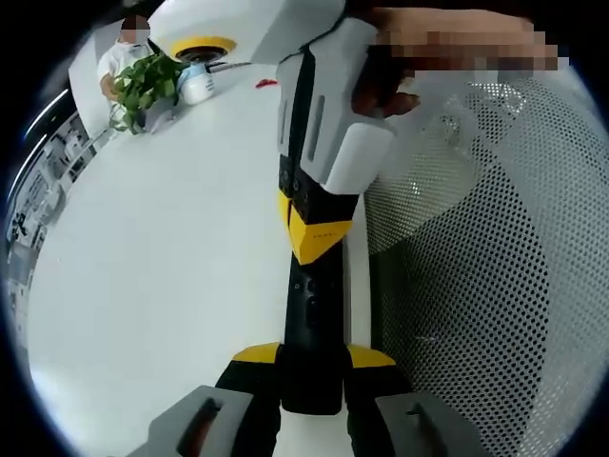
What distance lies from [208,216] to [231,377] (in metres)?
0.16

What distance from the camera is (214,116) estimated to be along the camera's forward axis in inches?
13.14

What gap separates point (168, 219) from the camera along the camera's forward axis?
0.604 ft

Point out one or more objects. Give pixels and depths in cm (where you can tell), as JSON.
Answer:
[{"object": "white table", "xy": [162, 257], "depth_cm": 15.9}, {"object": "black mesh chair", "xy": [476, 286]}, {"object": "potted plant", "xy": [143, 86]}, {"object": "white bottle", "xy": [195, 86]}, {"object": "slim black remote", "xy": [309, 309], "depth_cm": 11.1}]

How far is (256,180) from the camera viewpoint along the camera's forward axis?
21.0 cm

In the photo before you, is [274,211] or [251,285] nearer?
[251,285]

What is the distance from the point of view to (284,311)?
138 millimetres

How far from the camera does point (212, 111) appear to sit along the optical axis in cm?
35.5

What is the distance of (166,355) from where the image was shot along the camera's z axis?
0.369 ft

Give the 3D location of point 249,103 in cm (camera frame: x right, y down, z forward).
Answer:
(-15.1, -32.6, 36.1)

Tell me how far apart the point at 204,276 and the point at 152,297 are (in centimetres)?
6.3

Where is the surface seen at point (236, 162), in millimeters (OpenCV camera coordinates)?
(-102, -107, 230)

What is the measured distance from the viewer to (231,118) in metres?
0.32

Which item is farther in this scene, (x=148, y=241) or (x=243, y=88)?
(x=243, y=88)

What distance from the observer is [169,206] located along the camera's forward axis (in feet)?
0.64

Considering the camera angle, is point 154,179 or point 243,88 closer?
point 154,179

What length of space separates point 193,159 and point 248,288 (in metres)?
0.23

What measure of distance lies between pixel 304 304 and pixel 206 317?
0.09m
